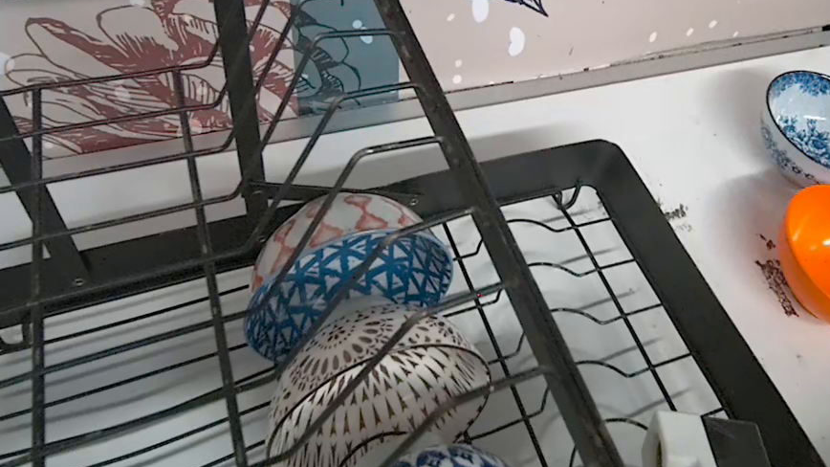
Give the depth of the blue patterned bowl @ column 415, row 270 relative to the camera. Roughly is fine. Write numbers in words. thirty-four centimetres
